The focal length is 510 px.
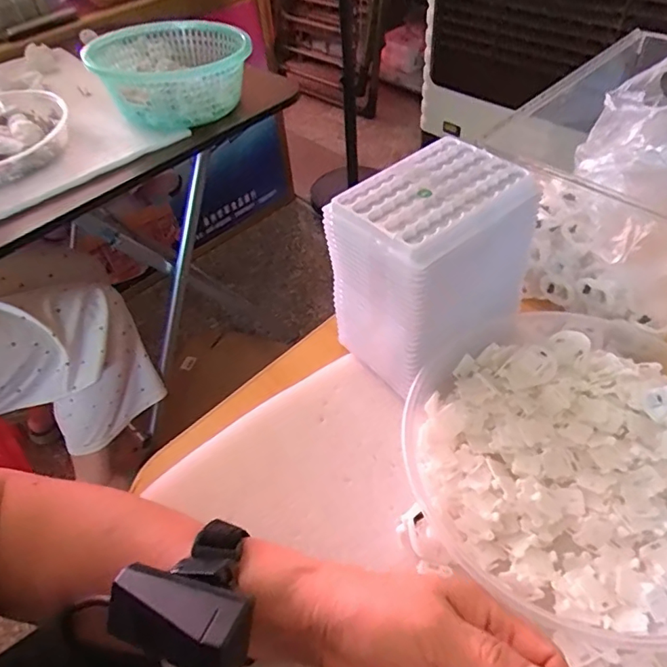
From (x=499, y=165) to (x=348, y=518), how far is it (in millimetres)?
267

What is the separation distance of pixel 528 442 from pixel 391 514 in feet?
0.361

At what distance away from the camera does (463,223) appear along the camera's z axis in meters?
0.329

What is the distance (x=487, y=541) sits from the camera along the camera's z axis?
1.049ft

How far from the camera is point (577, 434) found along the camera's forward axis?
0.372 metres

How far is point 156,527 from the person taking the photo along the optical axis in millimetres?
298

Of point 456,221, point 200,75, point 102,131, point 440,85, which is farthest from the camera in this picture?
point 440,85

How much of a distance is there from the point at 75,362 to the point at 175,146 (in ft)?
1.310

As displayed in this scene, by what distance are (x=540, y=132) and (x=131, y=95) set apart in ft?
2.051

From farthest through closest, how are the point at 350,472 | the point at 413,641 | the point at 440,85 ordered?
the point at 440,85 → the point at 350,472 → the point at 413,641

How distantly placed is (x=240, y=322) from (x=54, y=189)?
0.823 metres

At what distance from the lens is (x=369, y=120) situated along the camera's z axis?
2.041m

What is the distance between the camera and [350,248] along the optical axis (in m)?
0.370

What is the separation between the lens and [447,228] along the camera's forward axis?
325 millimetres

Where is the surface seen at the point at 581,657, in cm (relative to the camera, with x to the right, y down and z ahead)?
(13.8, 18.0, 28.3)

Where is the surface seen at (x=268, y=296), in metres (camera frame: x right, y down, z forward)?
(-0.201, -0.113, 1.559)

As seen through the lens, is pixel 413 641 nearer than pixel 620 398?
Yes

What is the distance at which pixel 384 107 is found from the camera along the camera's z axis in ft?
6.705

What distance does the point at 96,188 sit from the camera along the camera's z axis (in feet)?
2.205

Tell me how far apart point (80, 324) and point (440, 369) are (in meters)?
0.690

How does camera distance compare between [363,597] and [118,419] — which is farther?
[118,419]

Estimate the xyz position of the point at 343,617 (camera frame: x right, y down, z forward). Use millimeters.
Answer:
(5, 141, 253)

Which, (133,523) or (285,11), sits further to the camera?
(285,11)
